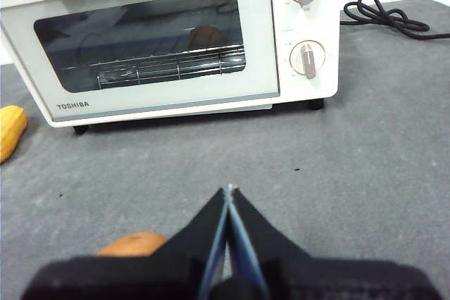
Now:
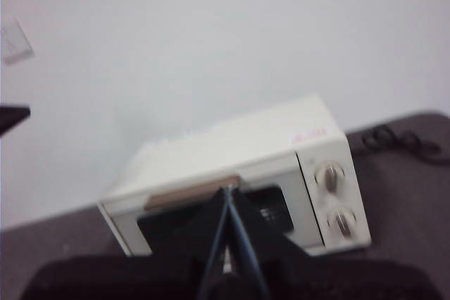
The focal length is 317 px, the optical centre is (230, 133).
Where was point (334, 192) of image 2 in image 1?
[307, 7]
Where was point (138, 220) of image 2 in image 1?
[35, 25]
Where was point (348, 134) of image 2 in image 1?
hidden
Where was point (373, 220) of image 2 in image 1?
[341, 83]
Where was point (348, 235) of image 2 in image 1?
[312, 75]
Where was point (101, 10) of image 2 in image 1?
out of view
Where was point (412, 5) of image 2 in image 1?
out of view
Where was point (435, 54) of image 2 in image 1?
out of view
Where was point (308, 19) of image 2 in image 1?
out of view
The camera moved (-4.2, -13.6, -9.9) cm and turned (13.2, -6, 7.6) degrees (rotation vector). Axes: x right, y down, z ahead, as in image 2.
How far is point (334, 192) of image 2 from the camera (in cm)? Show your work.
In image 1: (307, 7)
Lens distortion: small
Without the rotation = (307, 7) rotated by (-13.2, 6, -7.6) degrees = (325, 73)
Disparity in y = 73 - 192 = -119 px
Pixels from centre = 73 - 133 = -60 px
Depth = (focal length * move down - pixels from centre * move ahead) / disparity = (317 * (-13.6) - (-60) * (-9.9)) / (-119) = (-4311.2 - 594) / (-119) = -4905.2 / (-119) = 41.2 cm
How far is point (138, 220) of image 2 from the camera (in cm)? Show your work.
In image 1: (35, 25)
Lens distortion: small
Without the rotation = (35, 25) rotated by (-13.2, 6, -7.6) degrees = (78, 127)
Disparity in y = 127 - 220 = -93 px
Pixels from centre = 127 - 133 = -6 px
Depth = (focal length * move down - pixels from centre * move ahead) / disparity = (317 * (-13.6) - (-6) * (-9.9)) / (-93) = (-4311.2 - 59.4) / (-93) = -4370.6 / (-93) = 47.0 cm
